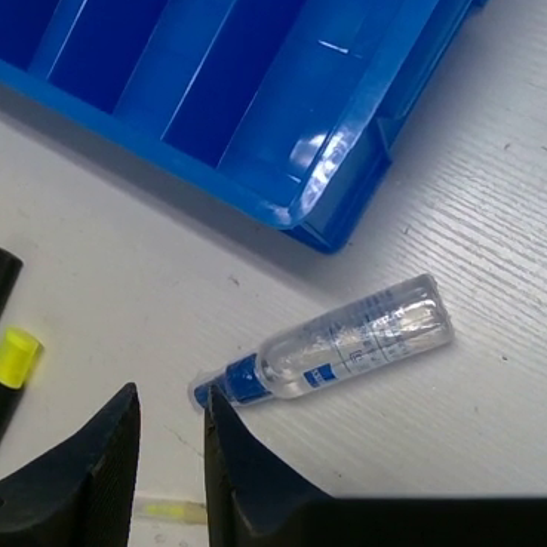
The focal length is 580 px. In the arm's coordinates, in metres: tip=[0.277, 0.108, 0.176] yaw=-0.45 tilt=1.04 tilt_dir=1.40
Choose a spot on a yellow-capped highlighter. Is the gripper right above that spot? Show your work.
Yellow-capped highlighter: pixel (20, 350)
Spot straight below the gripper: (311, 394)
Offset right in the image ~ -0.189 m
Offset up in the image ~ 0.025 m
Image right, in the arm's axes = (cos(yaw), sin(yaw)) = (cos(-0.45), sin(-0.45)) = (0.900, -0.435)
Image up, in the arm's axes = (-sin(yaw), cos(yaw)) = (0.435, 0.900)
Move = offset right * image right + offset up * image up = -0.189 * (0.900, -0.435) + 0.025 * (0.435, 0.900) = (-0.159, 0.105) m
New position = tip + move = (0.277, 0.108) + (-0.159, 0.105) = (0.118, 0.213) m
Distance to move = sqrt((-0.159)**2 + 0.105**2) = 0.191 m
Lined up (within 0.02 m)? 0.191 >= 0.02, so no
